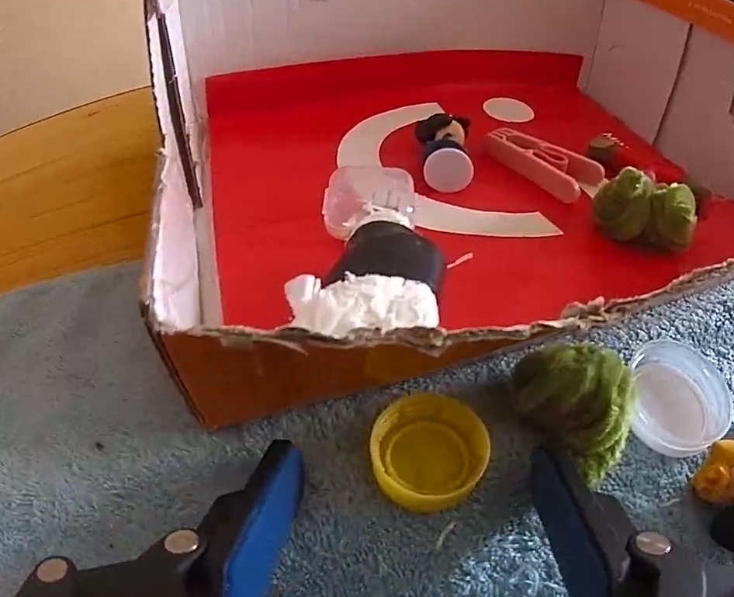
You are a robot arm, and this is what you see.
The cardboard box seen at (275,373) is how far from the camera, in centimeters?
10.6
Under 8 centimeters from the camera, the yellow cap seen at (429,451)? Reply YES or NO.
NO
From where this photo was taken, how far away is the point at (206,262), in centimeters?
17.1
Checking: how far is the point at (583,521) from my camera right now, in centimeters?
7.6
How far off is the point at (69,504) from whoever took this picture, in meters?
0.109
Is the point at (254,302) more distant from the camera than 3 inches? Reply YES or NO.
YES
